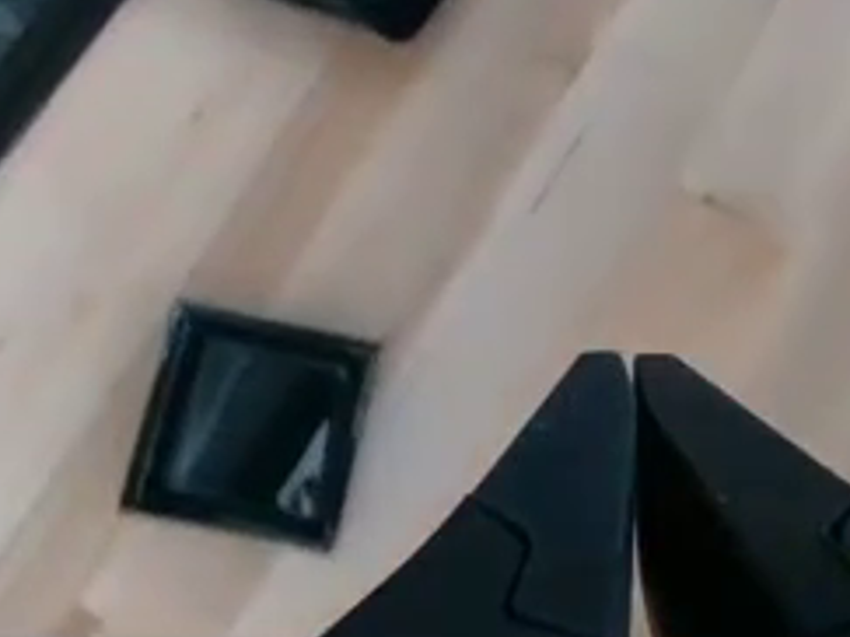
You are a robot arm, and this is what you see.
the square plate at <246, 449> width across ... 2.3 inches.
